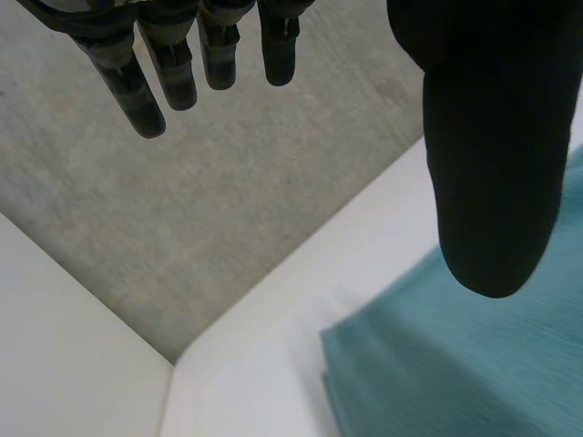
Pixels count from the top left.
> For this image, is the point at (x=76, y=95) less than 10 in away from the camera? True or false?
False
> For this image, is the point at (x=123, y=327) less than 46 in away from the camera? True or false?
True
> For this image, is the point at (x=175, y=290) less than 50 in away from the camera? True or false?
True
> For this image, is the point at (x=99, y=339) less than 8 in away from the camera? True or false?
False
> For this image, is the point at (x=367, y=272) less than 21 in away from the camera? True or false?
True
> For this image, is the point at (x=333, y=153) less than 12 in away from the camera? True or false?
False
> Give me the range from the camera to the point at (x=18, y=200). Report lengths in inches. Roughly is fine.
21 in
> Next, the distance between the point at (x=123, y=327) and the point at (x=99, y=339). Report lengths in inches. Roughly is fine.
3 in
